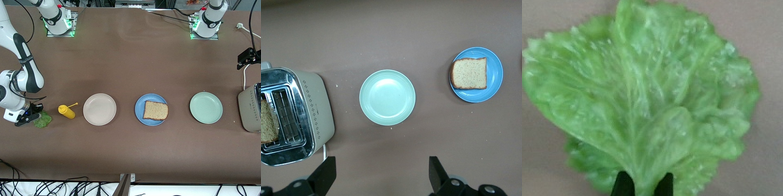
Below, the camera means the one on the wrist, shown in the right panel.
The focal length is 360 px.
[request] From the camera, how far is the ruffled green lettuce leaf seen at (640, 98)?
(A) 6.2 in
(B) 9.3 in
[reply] A
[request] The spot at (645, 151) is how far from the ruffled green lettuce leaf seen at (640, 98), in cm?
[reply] 2.2 cm.
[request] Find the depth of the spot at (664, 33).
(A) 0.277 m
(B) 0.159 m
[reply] B
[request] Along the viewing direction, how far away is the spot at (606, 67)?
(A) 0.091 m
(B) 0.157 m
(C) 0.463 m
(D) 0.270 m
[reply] B
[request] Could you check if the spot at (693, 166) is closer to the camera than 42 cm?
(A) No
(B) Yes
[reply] B
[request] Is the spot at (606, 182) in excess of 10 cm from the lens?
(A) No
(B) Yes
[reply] B
